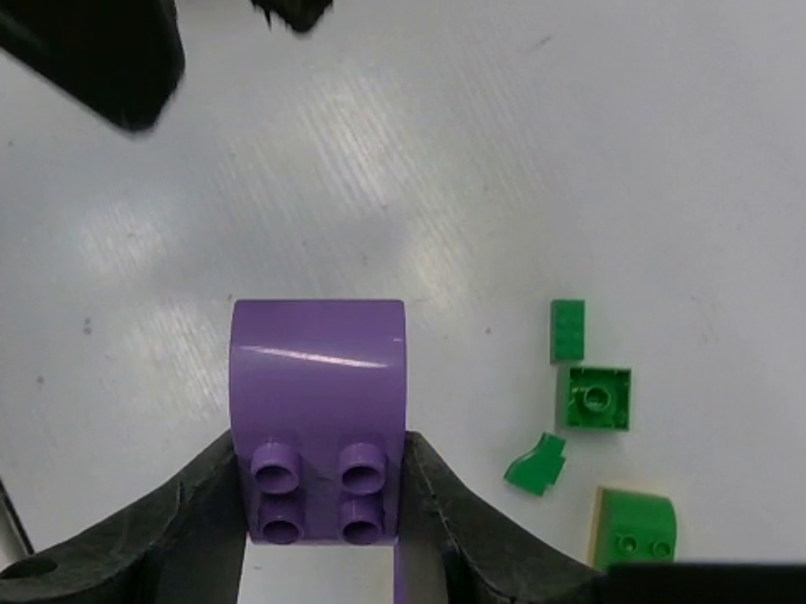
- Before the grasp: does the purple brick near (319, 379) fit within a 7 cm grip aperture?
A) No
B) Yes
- B
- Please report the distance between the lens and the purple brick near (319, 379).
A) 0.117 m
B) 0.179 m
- A
